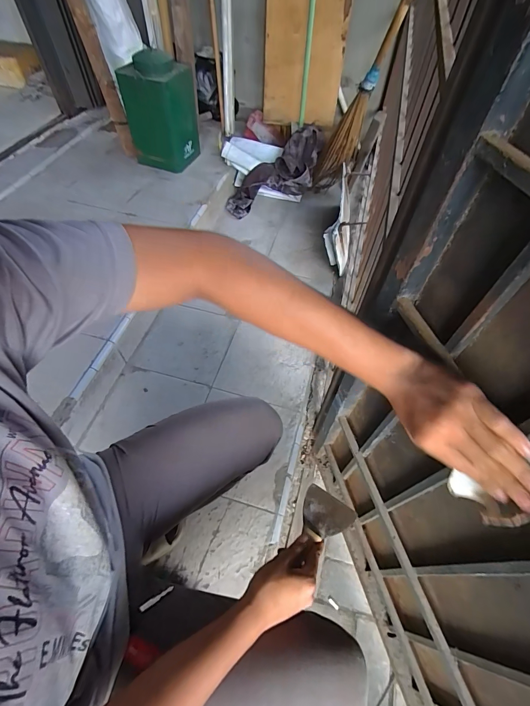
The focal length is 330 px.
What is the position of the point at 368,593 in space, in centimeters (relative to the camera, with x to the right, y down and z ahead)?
(26.3, 61.4, 83.5)

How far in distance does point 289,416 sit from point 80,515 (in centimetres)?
73.3

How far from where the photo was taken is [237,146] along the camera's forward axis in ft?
4.976

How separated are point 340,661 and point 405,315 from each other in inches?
18.69

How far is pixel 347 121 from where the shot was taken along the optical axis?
4.386 ft

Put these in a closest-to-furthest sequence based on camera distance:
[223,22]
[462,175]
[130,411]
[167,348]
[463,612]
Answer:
[462,175] < [463,612] < [130,411] < [167,348] < [223,22]

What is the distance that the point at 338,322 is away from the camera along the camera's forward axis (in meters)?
0.367

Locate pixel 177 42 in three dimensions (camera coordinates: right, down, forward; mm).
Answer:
(-352, -1255, 1320)

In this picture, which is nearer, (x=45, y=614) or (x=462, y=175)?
(x=45, y=614)

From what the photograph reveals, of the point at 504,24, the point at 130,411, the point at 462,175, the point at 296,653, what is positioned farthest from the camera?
the point at 130,411

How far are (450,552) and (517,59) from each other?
579 millimetres

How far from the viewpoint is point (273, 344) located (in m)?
1.126

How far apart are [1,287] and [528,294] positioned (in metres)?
0.453

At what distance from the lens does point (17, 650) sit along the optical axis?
0.224 metres

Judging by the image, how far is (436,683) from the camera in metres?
0.643

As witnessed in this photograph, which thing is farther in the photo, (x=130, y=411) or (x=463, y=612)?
(x=130, y=411)

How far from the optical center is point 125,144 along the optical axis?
1.468 metres

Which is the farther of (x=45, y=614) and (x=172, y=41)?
(x=172, y=41)

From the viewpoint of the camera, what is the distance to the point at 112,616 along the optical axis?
0.433m

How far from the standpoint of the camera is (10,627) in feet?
0.727

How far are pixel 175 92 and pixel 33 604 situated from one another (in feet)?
5.083

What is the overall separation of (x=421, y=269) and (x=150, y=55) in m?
1.318

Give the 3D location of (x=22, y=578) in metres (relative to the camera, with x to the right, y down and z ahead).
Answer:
(-0.182, 0.170, 0.246)
